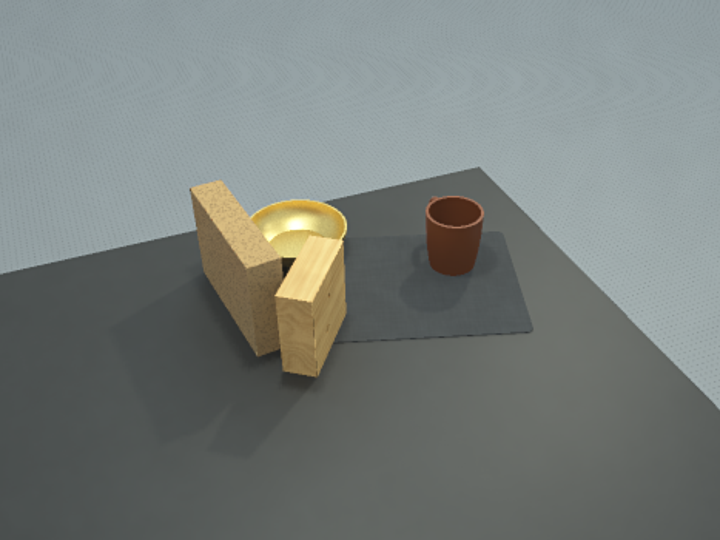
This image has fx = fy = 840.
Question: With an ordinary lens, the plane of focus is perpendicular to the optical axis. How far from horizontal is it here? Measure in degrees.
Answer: 52

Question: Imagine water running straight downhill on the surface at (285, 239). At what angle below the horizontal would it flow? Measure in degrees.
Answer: 1

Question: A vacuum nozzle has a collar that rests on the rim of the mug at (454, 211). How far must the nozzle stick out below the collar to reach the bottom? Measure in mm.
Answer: 75

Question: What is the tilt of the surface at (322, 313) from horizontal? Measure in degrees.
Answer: 90

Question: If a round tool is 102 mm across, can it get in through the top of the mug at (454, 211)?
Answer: Nope

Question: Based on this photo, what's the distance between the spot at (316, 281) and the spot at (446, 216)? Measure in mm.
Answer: 272

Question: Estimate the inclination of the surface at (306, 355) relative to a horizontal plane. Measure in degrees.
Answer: 90

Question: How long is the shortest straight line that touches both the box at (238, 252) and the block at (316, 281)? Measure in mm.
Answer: 8

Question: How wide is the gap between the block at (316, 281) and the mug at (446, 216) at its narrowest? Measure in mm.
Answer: 137

